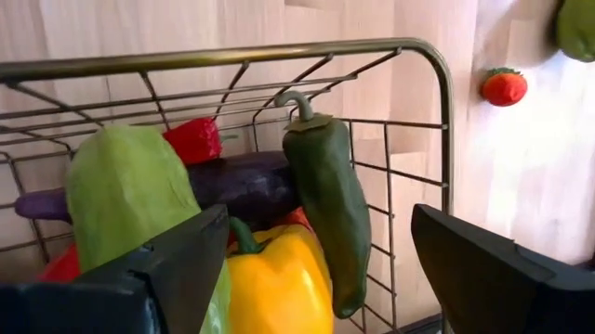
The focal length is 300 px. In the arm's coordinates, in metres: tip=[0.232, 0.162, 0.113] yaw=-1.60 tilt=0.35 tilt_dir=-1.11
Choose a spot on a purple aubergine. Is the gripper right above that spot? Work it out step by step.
Purple aubergine: at (236, 186)
Where the gripper would land: (271, 170)
Gap right in the image ≈ -0.023 m
Gap up in the image ≈ -0.009 m
Image right, in the arm's axes = (cos(yaw), sin(yaw)) = (cos(-1.60), sin(-1.60)) = (-0.029, -1.000)
Image up, in the arm's axes = (-sin(yaw), cos(yaw)) = (1.000, -0.029)
Move = gap right × image right + gap up × image up = -0.023 × (-0.029, -1.000) + (-0.009) × (1.000, -0.029) = (-0.008, 0.023) m
Target = tip + move = (0.232, 0.162) + (-0.008, 0.023) = (0.224, 0.185) m
Distance to move = √((-0.008)² + 0.023²) = 0.024 m
Lined up (within 0.02 m)? 0.024 ≥ 0.02, so no
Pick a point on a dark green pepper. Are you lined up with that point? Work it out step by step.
Dark green pepper: at (327, 200)
Where the gripper would land: (271, 170)
Gap right in the image ≈ 0.021 m
Gap up in the image ≈ -0.009 m
Image right, in the arm's axes = (cos(yaw), sin(yaw)) = (cos(-1.60), sin(-1.60)) = (-0.029, -1.000)
Image up, in the arm's axes = (-sin(yaw), cos(yaw)) = (1.000, -0.029)
Move = gap right × image right + gap up × image up = 0.021 × (-0.029, -1.000) + (-0.009) × (1.000, -0.029) = (-0.010, -0.021) m
Target = tip + move = (0.232, 0.162) + (-0.010, -0.021) = (0.222, 0.141) m
Distance to move = √((-0.010)² + (-0.021)²) = 0.023 m
Lined up (within 0.02 m)? 0.023 ≥ 0.02, so no
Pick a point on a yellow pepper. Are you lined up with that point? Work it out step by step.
Yellow pepper: at (278, 288)
Where the gripper would land: (271, 170)
Gap right in the image ≈ -0.010 m (as if seen from straight overhead; perspective puts the point's pixel right of the landing spot)
Gap up in the image ≈ -0.047 m
Image right, in the arm's axes = (cos(yaw), sin(yaw)) = (cos(-1.60), sin(-1.60)) = (-0.029, -1.000)
Image up, in the arm's axes = (-sin(yaw), cos(yaw)) = (1.000, -0.029)
Move = gap right × image right + gap up × image up = -0.010 × (-0.029, -1.000) + (-0.047) × (1.000, -0.029) = (-0.047, 0.011) m
Target = tip + move = (0.232, 0.162) + (-0.047, 0.011) = (0.185, 0.173) m
Distance to move = √((-0.047)² + 0.011²) = 0.048 m
Lined up (within 0.02 m)? 0.048 ≥ 0.02, so no
